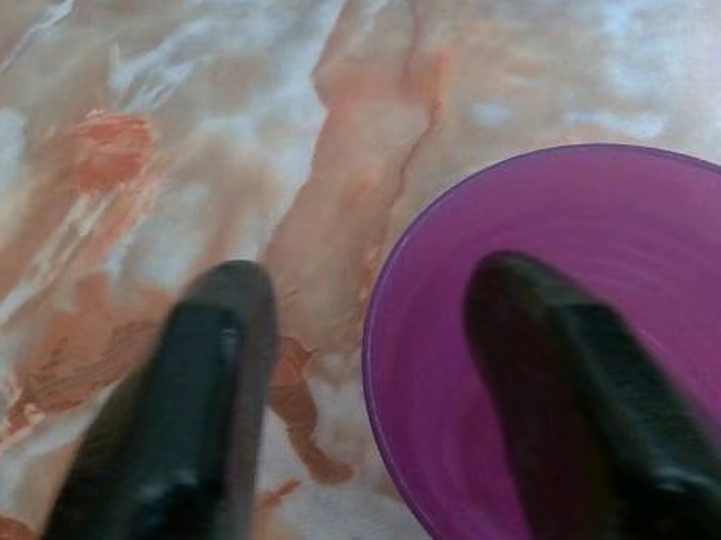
So how far away from us is the point at (x=462, y=302) in this picture (m)? Roughly is fine. Format: JSON
Answer: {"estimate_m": 0.11}
The point at (x=712, y=3) vs the point at (x=644, y=175), which is nearer the lens? Format: JSON
Answer: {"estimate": "point at (x=644, y=175)"}
Give me the range from the camera to the point at (x=99, y=118). Measure in m. Roughly is fine. Format: JSON
Answer: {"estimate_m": 0.26}
Compute the depth of the point at (x=657, y=16) in camera coordinates. Measure in m. Roughly is fine. Format: JSON
Answer: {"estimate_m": 0.23}
Let me know the depth of the point at (x=186, y=88). Measure in m. Roughly is fine. Format: JSON
Answer: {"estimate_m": 0.26}
